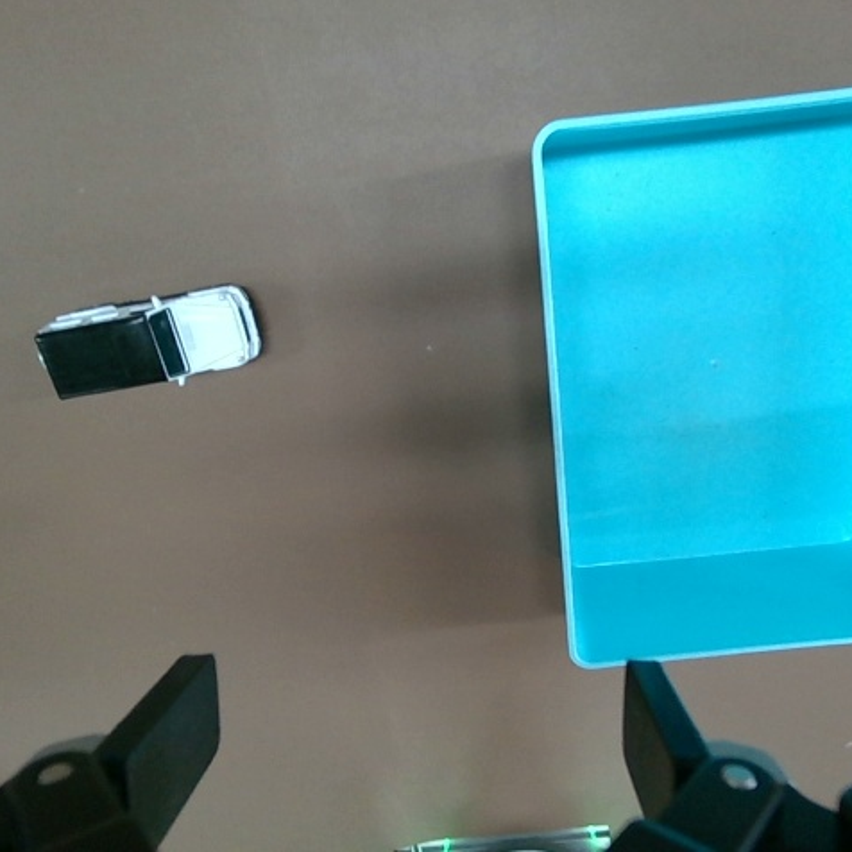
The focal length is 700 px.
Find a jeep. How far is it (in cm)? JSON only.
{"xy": [153, 342], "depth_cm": 41.4}
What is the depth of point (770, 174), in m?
0.424
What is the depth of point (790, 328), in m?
0.459
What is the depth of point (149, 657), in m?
0.557
